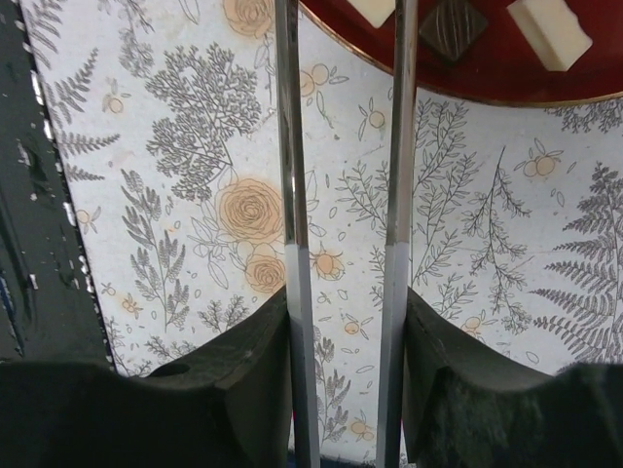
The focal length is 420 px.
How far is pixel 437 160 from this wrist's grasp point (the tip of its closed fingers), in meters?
0.11

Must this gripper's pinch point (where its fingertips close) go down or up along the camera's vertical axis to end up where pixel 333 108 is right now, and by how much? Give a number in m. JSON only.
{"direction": "up", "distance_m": 0.085}

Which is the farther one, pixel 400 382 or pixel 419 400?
pixel 400 382

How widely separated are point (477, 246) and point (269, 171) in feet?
0.42

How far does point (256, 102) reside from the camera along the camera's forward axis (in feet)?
0.73

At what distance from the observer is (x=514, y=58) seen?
0.630ft

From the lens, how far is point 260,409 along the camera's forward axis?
3.11 inches

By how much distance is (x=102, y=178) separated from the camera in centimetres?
25.3

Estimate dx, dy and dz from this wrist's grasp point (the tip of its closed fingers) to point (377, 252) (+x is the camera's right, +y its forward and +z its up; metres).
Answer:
(0.026, 0.099, 0.009)

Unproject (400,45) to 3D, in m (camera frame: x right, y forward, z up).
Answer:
(0.024, 0.110, 0.050)

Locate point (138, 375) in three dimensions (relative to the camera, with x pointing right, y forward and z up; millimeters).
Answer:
(-123, 311, -102)

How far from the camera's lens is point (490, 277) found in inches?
9.61

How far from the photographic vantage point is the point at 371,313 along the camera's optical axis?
265 mm

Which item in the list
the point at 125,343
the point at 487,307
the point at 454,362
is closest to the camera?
the point at 454,362

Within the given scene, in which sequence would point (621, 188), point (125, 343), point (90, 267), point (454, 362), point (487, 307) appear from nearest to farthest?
point (454, 362) → point (621, 188) → point (487, 307) → point (90, 267) → point (125, 343)

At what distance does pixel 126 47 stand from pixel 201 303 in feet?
0.50

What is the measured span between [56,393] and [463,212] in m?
0.22

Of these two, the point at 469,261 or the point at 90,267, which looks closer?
the point at 469,261

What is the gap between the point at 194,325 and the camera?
11.29 inches

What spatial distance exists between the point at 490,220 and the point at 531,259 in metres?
0.04

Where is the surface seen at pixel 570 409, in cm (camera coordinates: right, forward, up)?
(2.2, 3.3, -1.5)

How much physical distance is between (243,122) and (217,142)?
0.063 feet

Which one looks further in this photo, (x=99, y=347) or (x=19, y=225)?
(x=99, y=347)

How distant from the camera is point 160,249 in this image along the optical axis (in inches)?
10.49

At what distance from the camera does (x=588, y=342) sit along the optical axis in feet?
0.83

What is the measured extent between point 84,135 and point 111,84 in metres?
0.03

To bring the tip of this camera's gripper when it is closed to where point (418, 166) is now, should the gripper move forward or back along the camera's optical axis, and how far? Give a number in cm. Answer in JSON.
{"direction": "forward", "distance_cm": 7.6}
